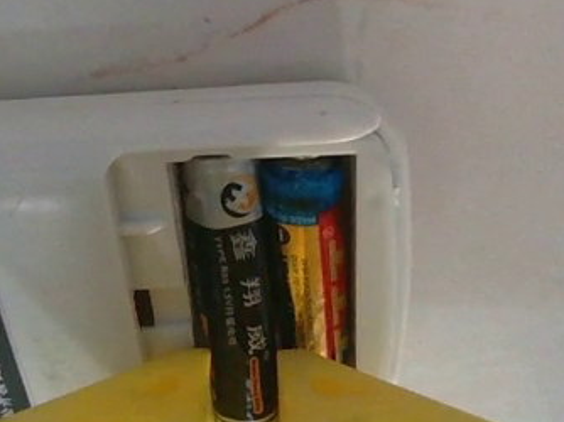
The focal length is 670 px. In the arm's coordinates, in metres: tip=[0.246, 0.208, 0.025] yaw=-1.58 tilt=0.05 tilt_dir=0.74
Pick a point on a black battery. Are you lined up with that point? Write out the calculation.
Black battery: pixel (228, 264)
Going straight down, the gripper lands at: (247, 380)
Offset right in the picture ≈ -0.003 m
Offset up in the picture ≈ 0.021 m
Picture right, in the arm's axes = (cos(yaw), sin(yaw)) = (cos(-1.58), sin(-1.58)) = (-0.009, -1.000)
Picture up, in the arm's axes = (-sin(yaw), cos(yaw)) = (1.000, -0.009)
Move = offset right * picture right + offset up * picture up = -0.003 * (-0.009, -1.000) + 0.021 * (1.000, -0.009) = (0.021, 0.003) m
Target = tip + move = (0.246, 0.208) + (0.021, 0.003) = (0.267, 0.211) m
Length of the move = sqrt(0.021^2 + 0.003^2) = 0.021 m
Lined up (within 0.02 m)? 0.021 >= 0.02, so no
